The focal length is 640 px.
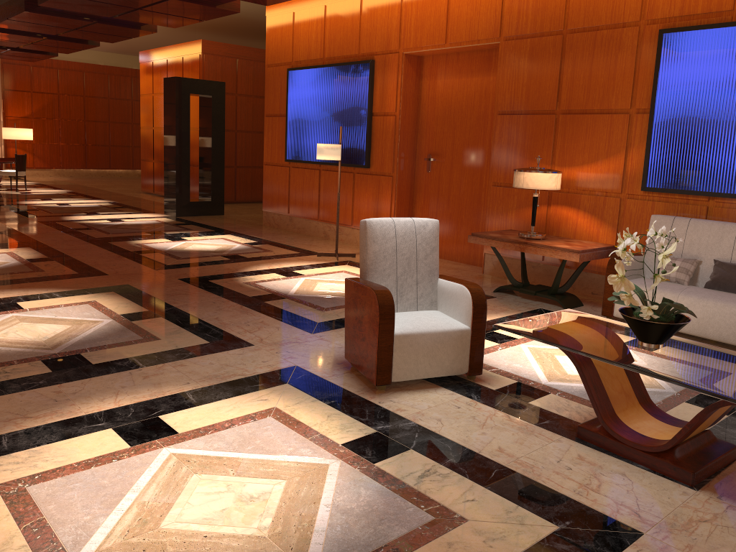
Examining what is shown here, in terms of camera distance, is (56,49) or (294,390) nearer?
(294,390)

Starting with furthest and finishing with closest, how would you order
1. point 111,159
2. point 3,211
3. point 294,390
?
point 111,159 > point 3,211 > point 294,390

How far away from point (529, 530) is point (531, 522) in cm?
6

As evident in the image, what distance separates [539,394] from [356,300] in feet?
4.07

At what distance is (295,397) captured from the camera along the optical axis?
360 centimetres

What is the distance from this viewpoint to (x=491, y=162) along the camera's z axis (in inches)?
288

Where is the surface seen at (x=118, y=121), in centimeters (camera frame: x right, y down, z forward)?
(-863, -447, 2200)

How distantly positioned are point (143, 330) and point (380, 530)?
292cm

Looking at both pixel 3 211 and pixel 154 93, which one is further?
pixel 154 93

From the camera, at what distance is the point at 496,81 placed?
7605mm

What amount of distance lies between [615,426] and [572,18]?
466 centimetres

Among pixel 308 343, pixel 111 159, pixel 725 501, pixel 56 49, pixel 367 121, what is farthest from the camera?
pixel 111 159

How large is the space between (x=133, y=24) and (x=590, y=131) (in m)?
8.43

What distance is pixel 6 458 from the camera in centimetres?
279

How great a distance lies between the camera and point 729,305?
15.9ft

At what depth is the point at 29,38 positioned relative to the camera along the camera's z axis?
1291 cm

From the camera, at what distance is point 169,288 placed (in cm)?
607

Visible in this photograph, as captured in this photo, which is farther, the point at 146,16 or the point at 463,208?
the point at 146,16

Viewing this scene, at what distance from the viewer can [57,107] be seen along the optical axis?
813 inches

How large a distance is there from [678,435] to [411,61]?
6.47 m

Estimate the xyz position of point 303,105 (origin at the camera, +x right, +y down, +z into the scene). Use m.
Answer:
(-0.99, -2.23, 9.78)

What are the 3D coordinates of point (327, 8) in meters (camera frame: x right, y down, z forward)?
(-0.59, -3.53, 9.27)

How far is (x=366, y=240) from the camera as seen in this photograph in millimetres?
4065
